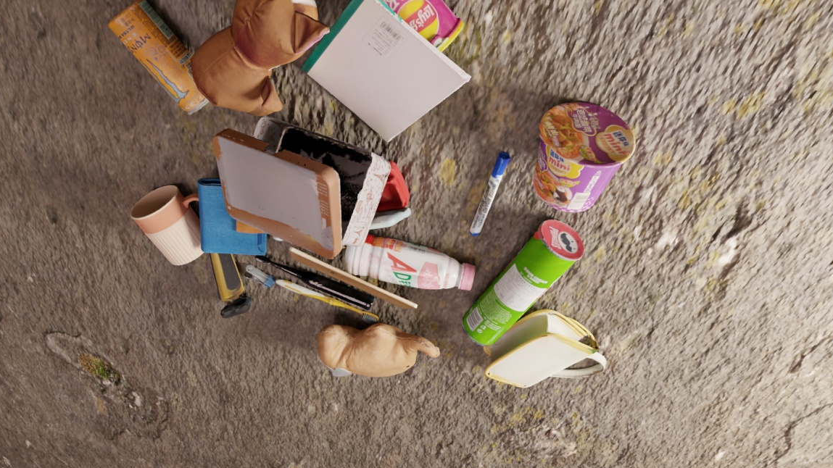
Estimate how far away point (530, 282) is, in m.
0.953
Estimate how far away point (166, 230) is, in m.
1.034
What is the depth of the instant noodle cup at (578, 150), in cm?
80.8
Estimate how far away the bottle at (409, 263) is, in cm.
101.9
